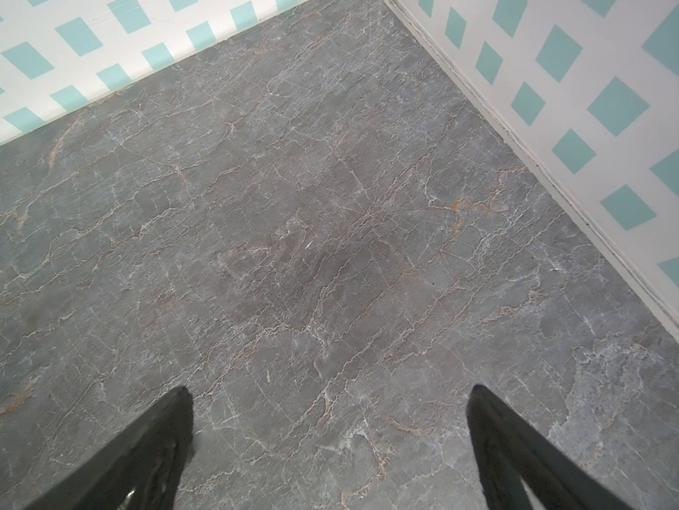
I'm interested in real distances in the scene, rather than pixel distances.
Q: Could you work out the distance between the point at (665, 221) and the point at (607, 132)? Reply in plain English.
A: Looks like 7.4 cm.
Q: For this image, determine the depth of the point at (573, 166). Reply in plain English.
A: 26.6 cm, roughly.
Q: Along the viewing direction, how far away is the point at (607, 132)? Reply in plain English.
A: 22.6 cm or so.
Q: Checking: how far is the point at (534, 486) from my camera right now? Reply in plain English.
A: About 6.8 cm.
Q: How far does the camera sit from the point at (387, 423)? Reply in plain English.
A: 19.9 cm or so.
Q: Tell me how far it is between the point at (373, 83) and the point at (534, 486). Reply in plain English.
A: ~30.9 cm
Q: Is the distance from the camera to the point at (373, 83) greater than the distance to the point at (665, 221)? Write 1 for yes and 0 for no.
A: 1
